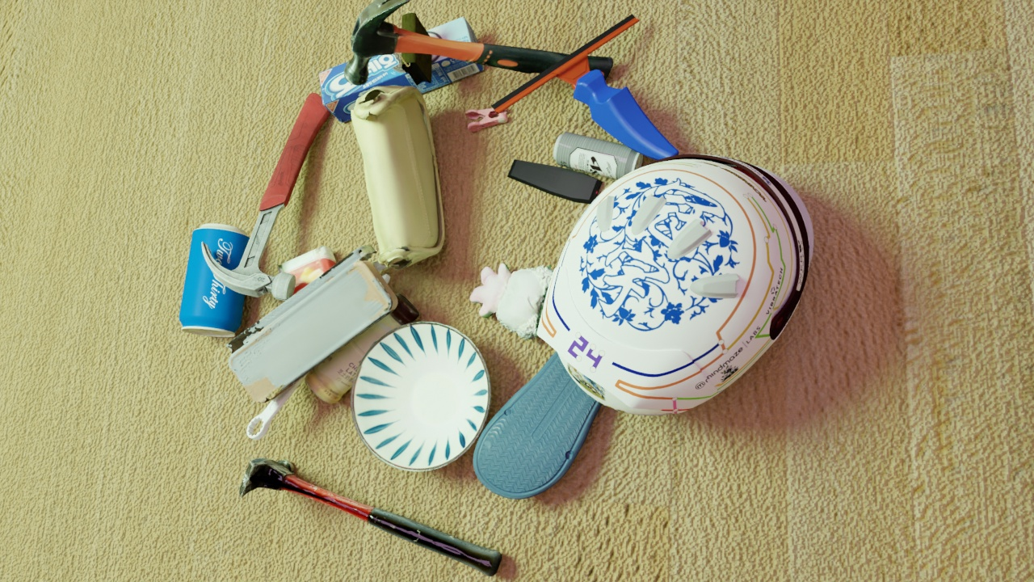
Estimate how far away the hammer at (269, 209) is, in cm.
101.6
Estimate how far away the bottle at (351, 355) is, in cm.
95.2
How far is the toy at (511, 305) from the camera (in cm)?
92.5
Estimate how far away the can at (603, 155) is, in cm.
93.4
